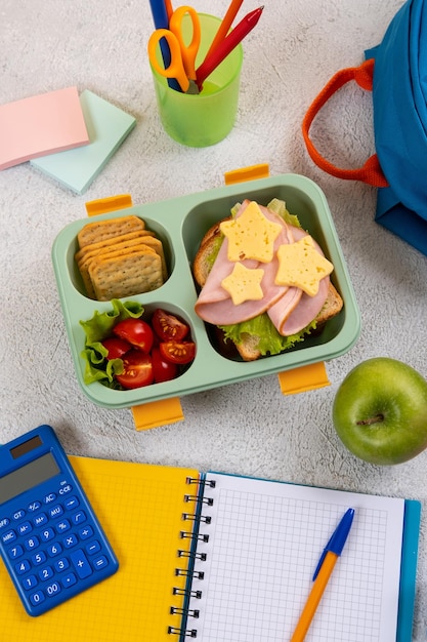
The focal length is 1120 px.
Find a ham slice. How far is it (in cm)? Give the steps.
Pixel: (274, 296)
Opposite edges: (200, 292), (328, 286)
Span in pixels = √((328 - 200)² + (292 - 286)²) = 128 px
True span ≈ 8.9 cm
Distance = focal length × true span / span in pixels = 1120 × 8.9 / 128 = 77.9 cm
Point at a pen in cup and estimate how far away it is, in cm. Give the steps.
Pixel: (227, 45)
Opposite edges: (196, 82), (262, 6)
Span in pixels = √((262 - 196)² + (82 - 6)²) = 101 px
True span ≈ 7.3 cm
Distance = focal length × true span / span in pixels = 1120 × 7.3 / 101 = 81.0 cm
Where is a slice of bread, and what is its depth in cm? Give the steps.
Pixel: (252, 339)
Opposite edges: (195, 259), (316, 329)
Span in pixels = √((316 - 195)² + (329 - 259)²) = 140 px
True span ≈ 9.9 cm
Distance = focal length × true span / span in pixels = 1120 × 9.9 / 140 = 79.2 cm
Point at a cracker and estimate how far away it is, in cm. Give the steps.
Pixel: (104, 249)
Opposite edges: (80, 273), (143, 231)
Span in pixels = √((143 - 80)² + (273 - 231)²) = 76 px
True span ≈ 5.5 cm
Distance = focal length × true span / span in pixels = 1120 × 5.5 / 76 = 81.1 cm
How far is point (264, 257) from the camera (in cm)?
77.9
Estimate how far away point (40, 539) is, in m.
0.820
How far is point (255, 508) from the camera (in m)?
0.836
